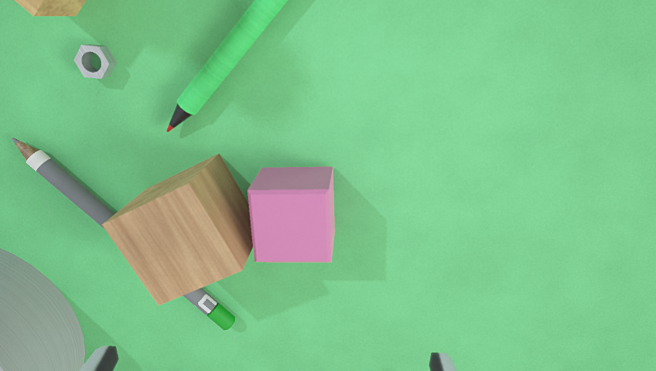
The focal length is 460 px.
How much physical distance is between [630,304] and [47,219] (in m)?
0.283

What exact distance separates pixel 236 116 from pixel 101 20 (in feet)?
0.217

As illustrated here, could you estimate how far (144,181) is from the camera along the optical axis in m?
0.214

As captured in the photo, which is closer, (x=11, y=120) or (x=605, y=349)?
(x=11, y=120)

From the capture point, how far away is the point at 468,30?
183 mm

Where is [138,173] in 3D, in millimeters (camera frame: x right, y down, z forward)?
(-87, -6, 213)

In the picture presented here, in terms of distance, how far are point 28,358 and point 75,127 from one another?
0.106 meters

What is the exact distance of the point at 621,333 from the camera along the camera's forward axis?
0.742ft

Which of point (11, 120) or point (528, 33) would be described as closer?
point (528, 33)

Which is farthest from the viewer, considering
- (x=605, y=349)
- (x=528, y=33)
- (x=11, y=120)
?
(x=605, y=349)

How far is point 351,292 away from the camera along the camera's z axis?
8.97 inches

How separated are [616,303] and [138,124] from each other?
23.7 centimetres

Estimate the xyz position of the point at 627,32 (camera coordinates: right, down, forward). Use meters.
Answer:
(0.116, -0.059, 0.180)

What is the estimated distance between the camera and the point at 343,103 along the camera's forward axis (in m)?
0.196

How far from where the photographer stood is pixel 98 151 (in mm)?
211

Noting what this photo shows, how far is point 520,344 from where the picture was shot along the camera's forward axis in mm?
232

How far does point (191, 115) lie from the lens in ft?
0.646

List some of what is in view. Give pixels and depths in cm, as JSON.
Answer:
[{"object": "cube", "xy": [185, 230], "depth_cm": 17.7}, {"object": "nut", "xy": [87, 64], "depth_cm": 19.4}, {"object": "pen", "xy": [224, 59], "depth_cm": 18.4}, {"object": "block", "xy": [292, 214], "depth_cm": 18.1}]
